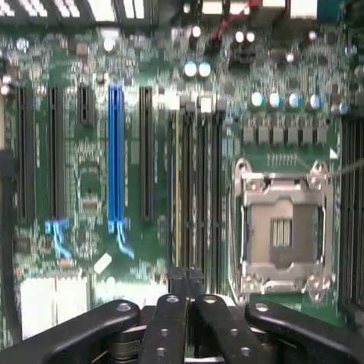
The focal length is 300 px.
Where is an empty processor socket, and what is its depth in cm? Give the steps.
Pixel: (281, 228)
Edges: (281, 291), (284, 173)
Size in pixels = √((284 − 281)² + (291 − 173)²) = 118 px
Real size ≈ 8.4 cm
Depth = focal length × real size / size in pixels = 300 × 8.4 / 118 = 21.4 cm
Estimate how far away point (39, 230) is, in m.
0.207
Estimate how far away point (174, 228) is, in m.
0.209
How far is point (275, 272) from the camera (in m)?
0.210
